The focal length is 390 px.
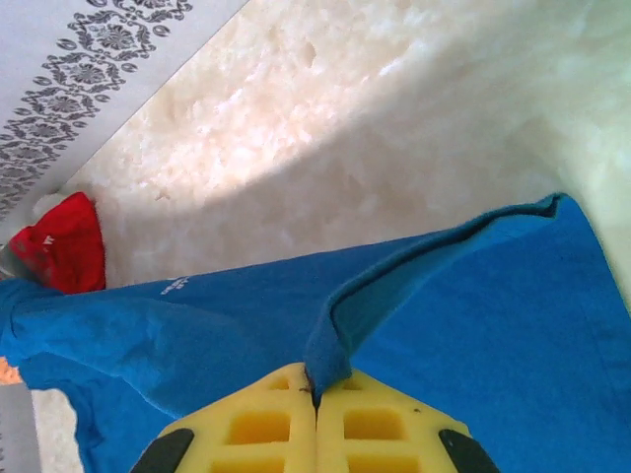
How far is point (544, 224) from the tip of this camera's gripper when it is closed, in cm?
16.9

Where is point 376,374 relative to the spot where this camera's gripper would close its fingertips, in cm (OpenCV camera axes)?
(4.1, 5.6, 17.1)

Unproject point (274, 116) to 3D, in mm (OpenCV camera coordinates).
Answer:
(-34, -104, 325)

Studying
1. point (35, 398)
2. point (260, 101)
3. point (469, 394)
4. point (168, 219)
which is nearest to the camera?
point (469, 394)

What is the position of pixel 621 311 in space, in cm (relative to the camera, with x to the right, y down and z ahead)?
(15.1, 3.5, 18.9)

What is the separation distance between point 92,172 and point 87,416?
1.070 feet

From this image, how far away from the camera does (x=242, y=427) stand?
0.231 ft

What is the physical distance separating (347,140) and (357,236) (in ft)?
0.233

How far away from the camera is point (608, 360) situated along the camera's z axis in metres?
0.192

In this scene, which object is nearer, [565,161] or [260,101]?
[565,161]

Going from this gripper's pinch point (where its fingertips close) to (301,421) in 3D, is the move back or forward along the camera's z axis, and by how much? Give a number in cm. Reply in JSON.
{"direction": "back", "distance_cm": 2.7}

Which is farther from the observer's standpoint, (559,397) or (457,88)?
(457,88)

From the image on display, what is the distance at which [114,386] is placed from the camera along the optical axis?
0.474 metres

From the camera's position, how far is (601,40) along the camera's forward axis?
0.193m

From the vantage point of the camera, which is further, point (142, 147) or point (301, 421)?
point (142, 147)

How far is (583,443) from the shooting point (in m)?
0.199

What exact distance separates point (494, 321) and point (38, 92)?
458 millimetres

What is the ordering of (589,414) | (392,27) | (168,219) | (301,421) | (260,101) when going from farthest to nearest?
(168,219) > (260,101) > (392,27) > (589,414) > (301,421)

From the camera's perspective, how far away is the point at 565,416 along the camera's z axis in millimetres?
204

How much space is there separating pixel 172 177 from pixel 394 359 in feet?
0.974

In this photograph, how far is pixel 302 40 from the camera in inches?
12.01

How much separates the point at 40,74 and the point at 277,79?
23.4 centimetres

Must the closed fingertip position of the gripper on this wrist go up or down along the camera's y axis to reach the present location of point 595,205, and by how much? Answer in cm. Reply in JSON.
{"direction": "up", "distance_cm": 5.3}

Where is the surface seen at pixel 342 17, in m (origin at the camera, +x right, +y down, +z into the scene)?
(0.020, -0.164, 0.283)

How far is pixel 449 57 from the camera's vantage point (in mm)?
238

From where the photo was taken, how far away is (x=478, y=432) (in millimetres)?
228

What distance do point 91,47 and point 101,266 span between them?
0.890ft
